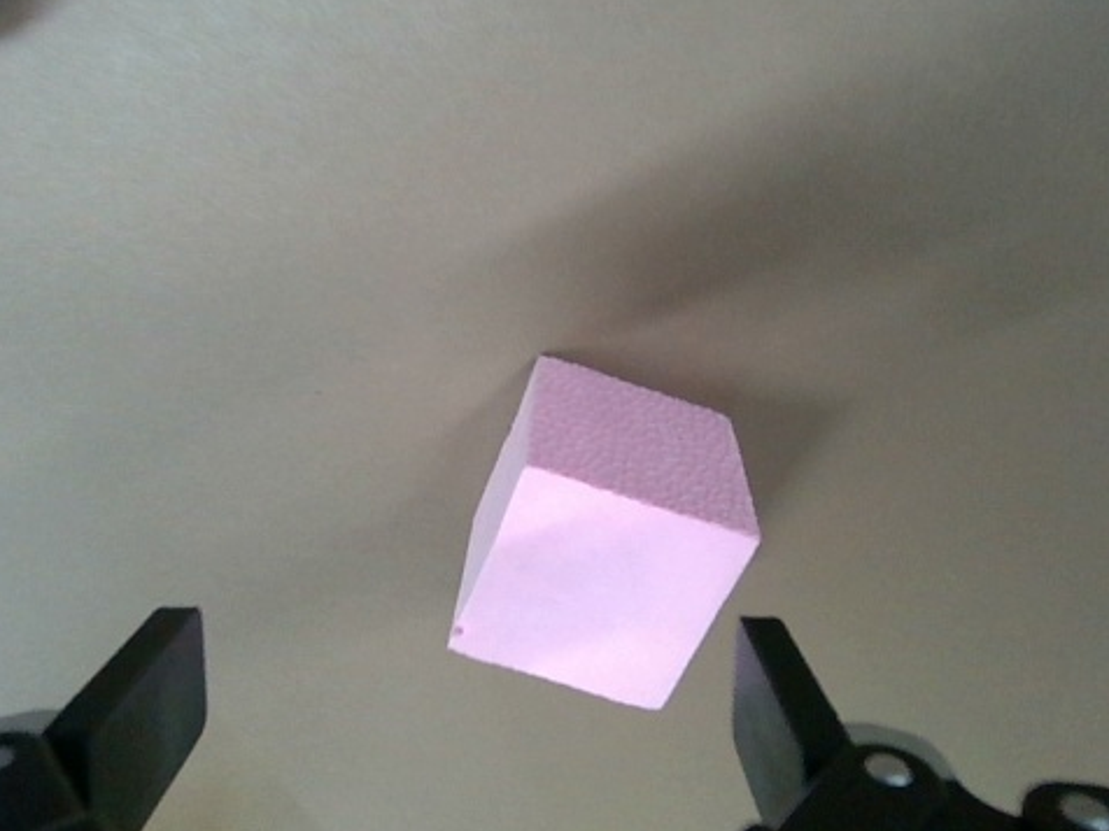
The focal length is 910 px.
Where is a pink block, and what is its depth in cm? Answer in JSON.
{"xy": [606, 557], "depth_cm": 22.0}
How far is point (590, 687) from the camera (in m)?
0.237
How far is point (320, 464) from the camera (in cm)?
28.6
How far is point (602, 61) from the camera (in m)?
0.231
